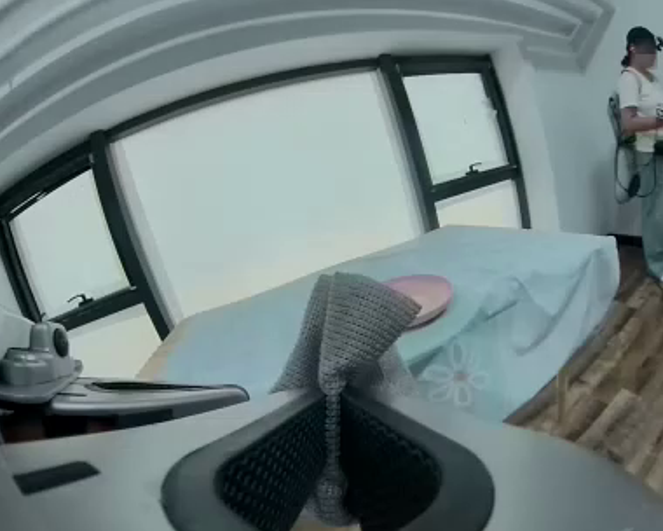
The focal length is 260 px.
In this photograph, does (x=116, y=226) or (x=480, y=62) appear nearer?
(x=116, y=226)

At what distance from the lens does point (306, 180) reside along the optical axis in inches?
57.11

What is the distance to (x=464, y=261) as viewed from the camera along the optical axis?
75.0cm

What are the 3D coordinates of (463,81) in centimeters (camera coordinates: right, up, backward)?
(94.2, 131.3, -152.8)

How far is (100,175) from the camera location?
42.88 inches

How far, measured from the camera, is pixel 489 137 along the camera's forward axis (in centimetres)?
163.9

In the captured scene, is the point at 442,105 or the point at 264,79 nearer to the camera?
the point at 264,79

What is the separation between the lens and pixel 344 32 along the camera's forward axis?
1.019 meters

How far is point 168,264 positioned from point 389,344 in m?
1.563

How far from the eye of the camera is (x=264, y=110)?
52.16 inches

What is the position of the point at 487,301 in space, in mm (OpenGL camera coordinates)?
(331, -77, -509)

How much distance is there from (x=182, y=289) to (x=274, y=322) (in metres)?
0.935

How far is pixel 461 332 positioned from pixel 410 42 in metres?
1.630

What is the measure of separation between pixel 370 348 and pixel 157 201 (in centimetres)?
157.5

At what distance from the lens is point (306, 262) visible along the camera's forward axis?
60.33 inches

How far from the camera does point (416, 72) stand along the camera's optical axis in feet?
4.648

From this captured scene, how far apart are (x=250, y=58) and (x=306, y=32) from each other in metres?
0.291

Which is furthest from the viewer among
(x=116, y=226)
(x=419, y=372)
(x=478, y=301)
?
(x=116, y=226)

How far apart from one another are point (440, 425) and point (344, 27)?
1.534 m

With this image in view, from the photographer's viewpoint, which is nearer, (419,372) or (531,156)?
(419,372)

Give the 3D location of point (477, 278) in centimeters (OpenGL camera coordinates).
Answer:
(36.5, -3.4, -61.1)

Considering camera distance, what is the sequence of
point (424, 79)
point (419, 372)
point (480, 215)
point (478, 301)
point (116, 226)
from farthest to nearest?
point (480, 215) > point (424, 79) > point (116, 226) > point (478, 301) > point (419, 372)

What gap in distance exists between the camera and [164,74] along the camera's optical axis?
0.881m
